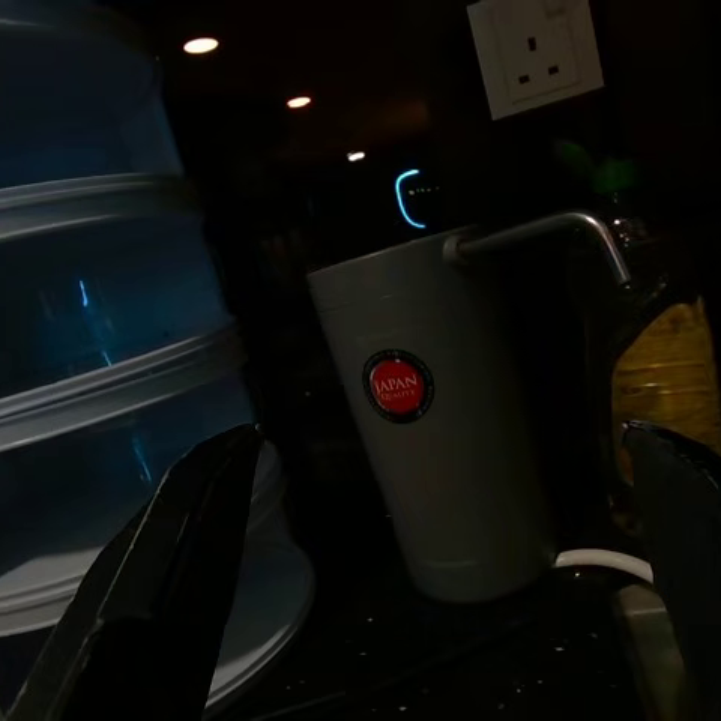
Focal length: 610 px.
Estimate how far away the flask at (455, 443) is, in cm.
38.9
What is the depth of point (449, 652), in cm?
35.9
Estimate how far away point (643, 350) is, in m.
0.394
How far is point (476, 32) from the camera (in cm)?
40.9
